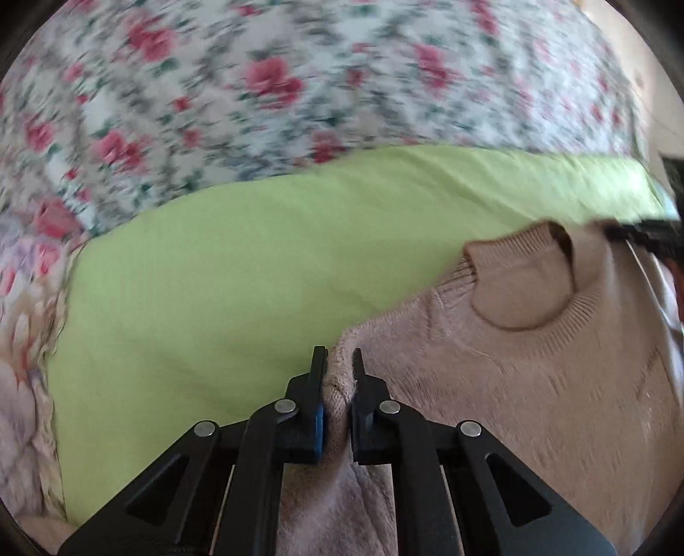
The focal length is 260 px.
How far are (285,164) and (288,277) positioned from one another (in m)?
0.115

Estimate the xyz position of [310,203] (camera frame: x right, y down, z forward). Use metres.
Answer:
(-0.020, -0.065, 0.199)

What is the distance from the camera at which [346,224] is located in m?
0.193

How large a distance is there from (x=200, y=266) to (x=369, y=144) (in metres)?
0.181

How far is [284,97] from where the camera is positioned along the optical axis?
15.8cm

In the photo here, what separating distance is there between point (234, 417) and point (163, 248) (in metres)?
0.144

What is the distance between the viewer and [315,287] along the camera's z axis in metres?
0.175

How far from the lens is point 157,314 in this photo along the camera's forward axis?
0.162 m

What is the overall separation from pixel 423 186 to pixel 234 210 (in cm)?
15.9

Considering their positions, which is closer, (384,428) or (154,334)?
(384,428)

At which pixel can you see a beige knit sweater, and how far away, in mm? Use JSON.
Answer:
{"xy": [534, 385], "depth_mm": 132}

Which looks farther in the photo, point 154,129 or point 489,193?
point 489,193

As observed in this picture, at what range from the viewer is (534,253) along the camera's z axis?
0.182 m

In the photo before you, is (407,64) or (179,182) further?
(179,182)

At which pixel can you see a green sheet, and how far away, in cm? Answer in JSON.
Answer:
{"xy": [256, 278], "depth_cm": 17.6}

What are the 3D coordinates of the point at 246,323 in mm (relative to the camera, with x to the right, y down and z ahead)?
(-58, 24, 163)

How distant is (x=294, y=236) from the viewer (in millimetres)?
188

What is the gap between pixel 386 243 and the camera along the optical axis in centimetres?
18.8

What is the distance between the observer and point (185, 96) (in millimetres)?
134
